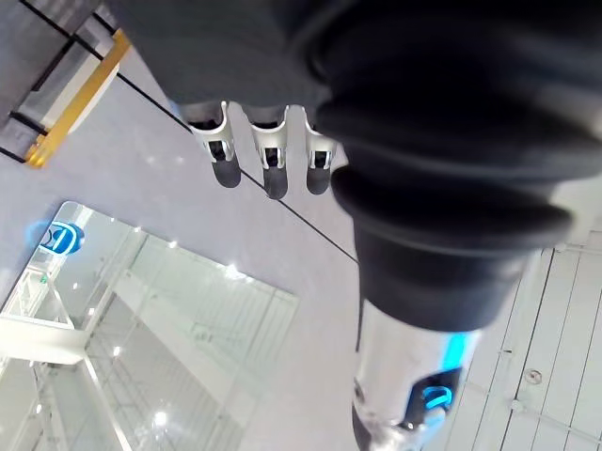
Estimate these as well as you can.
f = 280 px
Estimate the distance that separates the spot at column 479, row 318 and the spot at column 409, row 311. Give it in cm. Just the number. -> 1.4
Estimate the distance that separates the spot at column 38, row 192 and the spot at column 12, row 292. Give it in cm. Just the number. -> 14.3
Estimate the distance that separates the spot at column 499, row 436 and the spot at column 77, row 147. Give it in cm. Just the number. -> 212.5
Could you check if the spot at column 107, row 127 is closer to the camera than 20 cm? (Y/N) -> N.
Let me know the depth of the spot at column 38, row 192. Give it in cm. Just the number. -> 39.2
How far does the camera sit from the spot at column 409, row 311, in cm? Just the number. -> 6.4
